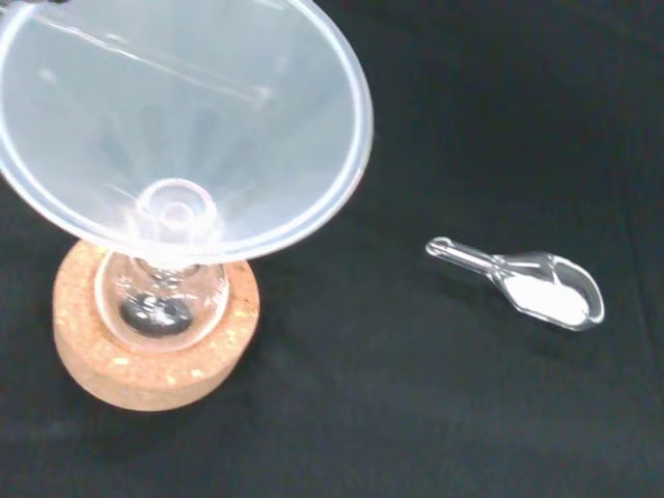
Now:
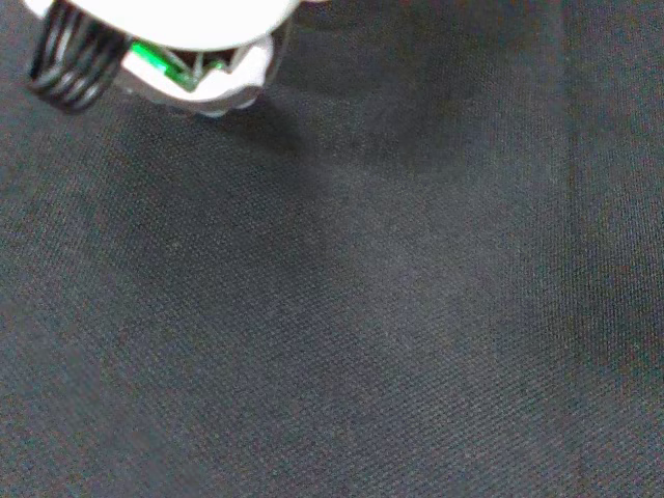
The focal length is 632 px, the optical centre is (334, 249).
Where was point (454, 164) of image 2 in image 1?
[631, 387]
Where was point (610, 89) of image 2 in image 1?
out of view
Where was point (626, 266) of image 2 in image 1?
out of view
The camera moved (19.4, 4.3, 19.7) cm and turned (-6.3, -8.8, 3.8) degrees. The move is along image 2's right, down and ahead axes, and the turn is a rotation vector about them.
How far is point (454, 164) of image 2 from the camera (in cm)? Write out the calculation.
Same point in image 1: (631, 387)
Lens distortion: small
With the camera's turn undone = (631, 387) rotated by (6.3, 8.8, -3.8) degrees = (760, 300)
Disparity in x = 760 − 454 = 306 px
Pixels from centre = 760 − 334 = 426 px
Depth = (focal length × move right − pixels from centre × move ahead) / disparity = (632 × 19.4 − 426 × 19.7) / 306 = (12260.8 − 8392.2) / 306 = 3868.6 / 306 = 12.6 cm
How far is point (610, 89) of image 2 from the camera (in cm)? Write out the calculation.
Same point in image 1: out of view, so can't triangulate
Estimated depth ≈ 14.7 cm
